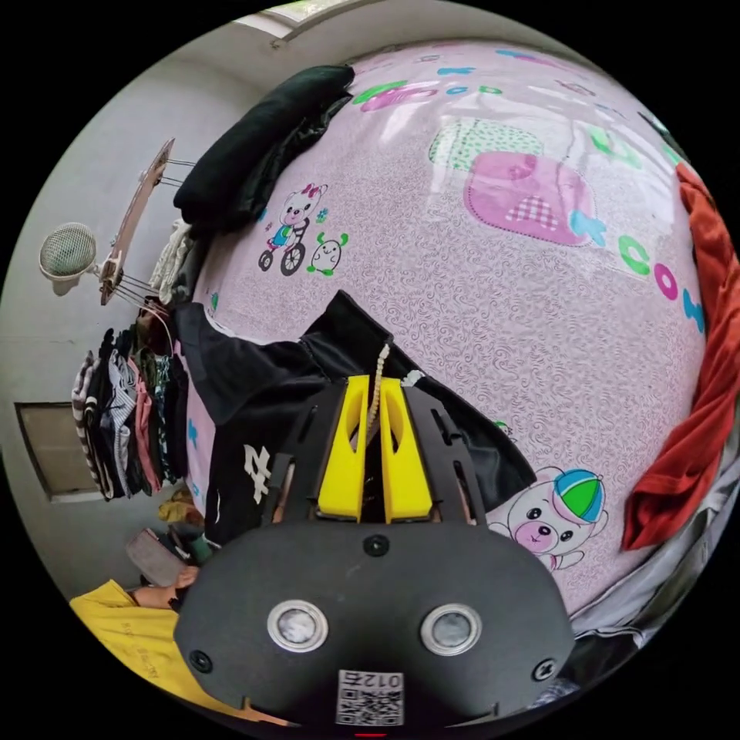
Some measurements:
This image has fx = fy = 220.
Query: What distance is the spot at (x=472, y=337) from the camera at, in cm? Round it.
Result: 17 centimeters.
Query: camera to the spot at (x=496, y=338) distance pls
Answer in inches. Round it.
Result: 6 inches.
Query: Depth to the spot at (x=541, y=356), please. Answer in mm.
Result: 139 millimeters.
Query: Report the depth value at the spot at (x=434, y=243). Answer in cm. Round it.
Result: 18 centimeters.
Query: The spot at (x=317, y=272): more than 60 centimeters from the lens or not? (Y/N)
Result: N.
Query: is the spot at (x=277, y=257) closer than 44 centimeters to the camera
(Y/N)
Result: Y.
